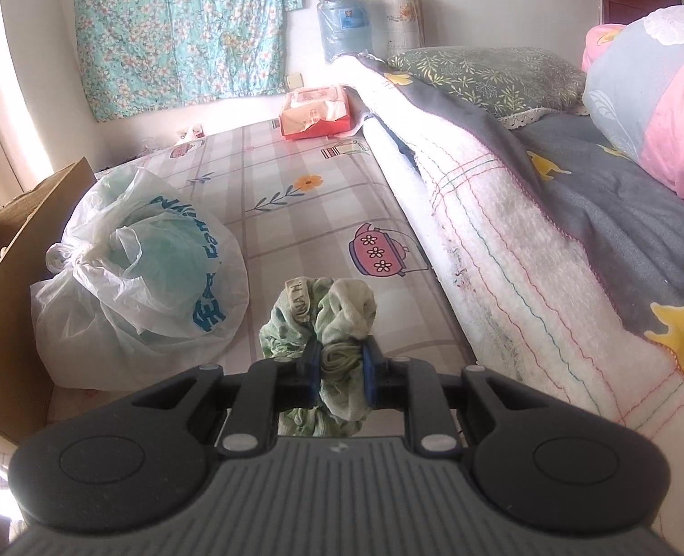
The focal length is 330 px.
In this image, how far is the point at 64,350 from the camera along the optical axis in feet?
0.625

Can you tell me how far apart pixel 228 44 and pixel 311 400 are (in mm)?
1990

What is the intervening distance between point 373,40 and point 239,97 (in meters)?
0.834

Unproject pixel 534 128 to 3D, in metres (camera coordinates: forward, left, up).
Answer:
(0.380, -0.268, 0.204)

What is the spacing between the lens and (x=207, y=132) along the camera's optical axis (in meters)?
1.800

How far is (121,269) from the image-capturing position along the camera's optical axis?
21.4 centimetres

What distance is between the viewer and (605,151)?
0.327m

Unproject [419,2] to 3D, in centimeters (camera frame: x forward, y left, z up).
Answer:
(135.3, -43.1, 149.5)

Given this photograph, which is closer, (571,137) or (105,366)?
(105,366)

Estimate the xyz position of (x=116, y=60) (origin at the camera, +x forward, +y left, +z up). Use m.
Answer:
(1.289, 1.287, 1.217)

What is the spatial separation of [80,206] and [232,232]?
6.72 inches

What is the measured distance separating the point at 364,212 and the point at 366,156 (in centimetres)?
13.7

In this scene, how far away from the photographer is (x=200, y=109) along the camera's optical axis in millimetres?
1689

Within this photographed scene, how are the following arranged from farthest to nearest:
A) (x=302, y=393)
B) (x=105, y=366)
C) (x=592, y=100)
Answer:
(x=592, y=100) → (x=105, y=366) → (x=302, y=393)

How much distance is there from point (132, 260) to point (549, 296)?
28.8cm

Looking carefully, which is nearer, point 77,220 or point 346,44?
point 77,220

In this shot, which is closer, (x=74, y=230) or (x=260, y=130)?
(x=74, y=230)

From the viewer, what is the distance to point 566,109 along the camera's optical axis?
0.441 metres

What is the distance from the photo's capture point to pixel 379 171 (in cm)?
40.8

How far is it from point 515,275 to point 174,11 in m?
2.043

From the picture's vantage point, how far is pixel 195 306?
24.7 centimetres

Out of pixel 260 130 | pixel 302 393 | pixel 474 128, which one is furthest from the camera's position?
pixel 260 130

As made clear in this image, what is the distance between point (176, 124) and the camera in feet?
5.586
